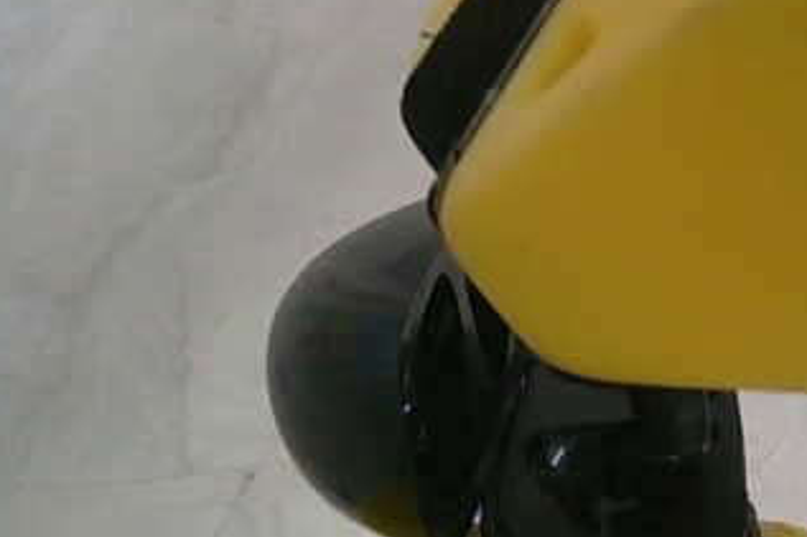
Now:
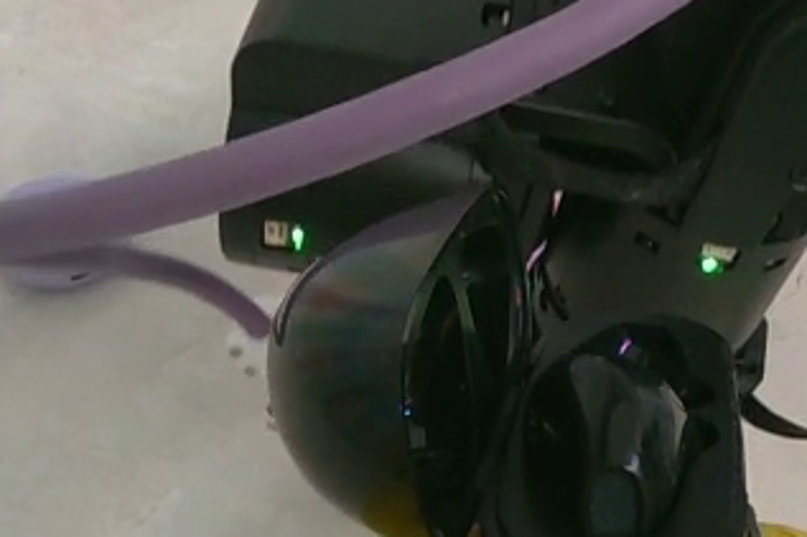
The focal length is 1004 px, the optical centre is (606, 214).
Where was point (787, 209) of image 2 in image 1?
moved
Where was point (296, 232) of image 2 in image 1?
moved
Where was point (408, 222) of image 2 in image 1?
moved
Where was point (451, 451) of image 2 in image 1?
on the gripper
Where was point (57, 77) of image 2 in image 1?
out of view
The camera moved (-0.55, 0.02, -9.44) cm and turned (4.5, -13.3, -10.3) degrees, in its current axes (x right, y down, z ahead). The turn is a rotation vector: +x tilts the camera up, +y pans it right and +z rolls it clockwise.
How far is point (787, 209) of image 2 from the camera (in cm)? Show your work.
Match in image 1: it moved, so can't triangulate
Depth by eye ≈ 17.6 cm
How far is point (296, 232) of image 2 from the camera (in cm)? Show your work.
Match in image 1: it moved, so can't triangulate
Depth by eye ≈ 19.7 cm
